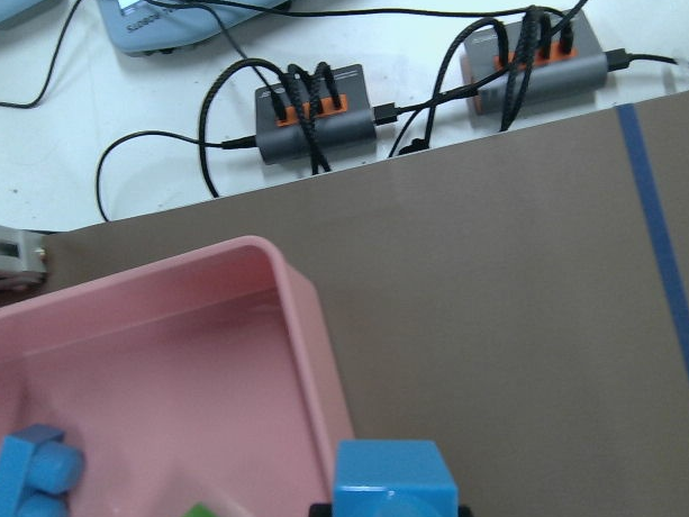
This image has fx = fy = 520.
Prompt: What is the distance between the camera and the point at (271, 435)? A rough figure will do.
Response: 31cm.

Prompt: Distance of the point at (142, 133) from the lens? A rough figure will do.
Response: 46cm.

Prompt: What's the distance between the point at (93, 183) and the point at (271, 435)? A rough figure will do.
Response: 30cm.

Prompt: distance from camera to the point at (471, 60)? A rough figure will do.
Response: 40cm.

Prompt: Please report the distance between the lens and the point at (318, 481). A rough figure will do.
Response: 30cm.

